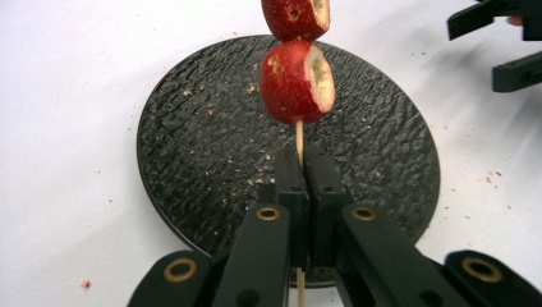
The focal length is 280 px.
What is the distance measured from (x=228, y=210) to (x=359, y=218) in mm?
108

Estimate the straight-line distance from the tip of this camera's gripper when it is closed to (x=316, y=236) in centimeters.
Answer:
3.8

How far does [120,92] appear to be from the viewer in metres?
0.222

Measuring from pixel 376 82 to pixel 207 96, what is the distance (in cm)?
14.3

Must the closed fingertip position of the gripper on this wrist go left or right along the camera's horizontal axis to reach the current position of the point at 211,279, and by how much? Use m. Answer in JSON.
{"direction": "left", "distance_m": 0.022}

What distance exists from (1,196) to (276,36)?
0.620 feet

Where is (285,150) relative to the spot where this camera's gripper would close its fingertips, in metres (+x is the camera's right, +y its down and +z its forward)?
(-0.004, -0.009, -0.008)

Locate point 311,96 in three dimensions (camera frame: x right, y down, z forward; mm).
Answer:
(13, -19, 91)

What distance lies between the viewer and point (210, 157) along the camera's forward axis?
0.608 ft

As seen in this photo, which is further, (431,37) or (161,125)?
(431,37)

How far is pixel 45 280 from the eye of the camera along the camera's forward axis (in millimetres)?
146

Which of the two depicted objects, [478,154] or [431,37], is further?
[431,37]

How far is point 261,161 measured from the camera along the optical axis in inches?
7.57

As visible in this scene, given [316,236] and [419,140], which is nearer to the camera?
[316,236]

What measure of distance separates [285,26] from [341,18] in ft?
0.875

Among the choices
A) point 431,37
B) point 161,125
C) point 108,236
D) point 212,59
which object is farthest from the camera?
point 431,37

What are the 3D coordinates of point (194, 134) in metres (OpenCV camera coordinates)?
(-0.053, -0.013, 0.192)

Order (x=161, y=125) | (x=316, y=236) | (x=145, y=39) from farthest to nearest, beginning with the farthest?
1. (x=145, y=39)
2. (x=161, y=125)
3. (x=316, y=236)

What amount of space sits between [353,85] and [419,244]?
0.136 m

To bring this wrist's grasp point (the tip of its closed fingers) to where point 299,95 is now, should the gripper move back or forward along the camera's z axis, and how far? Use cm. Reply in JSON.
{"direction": "back", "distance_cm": 2.3}

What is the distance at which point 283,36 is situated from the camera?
104 millimetres

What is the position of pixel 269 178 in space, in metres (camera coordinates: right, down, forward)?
(-0.002, 0.016, 0.185)

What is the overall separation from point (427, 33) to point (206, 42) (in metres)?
0.263

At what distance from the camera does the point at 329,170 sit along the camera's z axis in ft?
0.290

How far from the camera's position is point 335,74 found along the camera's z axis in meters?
0.245

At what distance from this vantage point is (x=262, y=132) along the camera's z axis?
20.7 cm

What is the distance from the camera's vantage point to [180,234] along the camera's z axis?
5.70 inches
